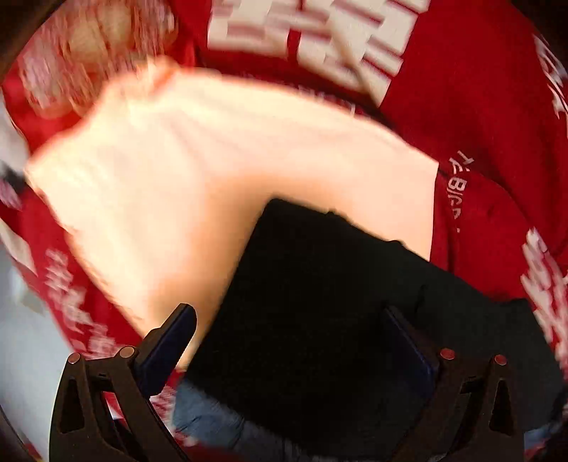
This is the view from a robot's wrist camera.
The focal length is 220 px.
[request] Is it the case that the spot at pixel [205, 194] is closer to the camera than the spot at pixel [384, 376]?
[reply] No.
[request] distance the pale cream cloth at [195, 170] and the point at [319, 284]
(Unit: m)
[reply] 0.141 metres.
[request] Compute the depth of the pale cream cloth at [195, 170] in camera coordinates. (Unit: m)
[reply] 0.173 metres.
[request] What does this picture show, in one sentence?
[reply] A gripper's two black fingers reach toward several pieces of fabric, including a black one and a pale peach one, on a red patterned cloth.
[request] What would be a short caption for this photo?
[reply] Gripper over assorted fabrics
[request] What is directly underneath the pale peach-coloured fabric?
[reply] A red and white patterned cloth
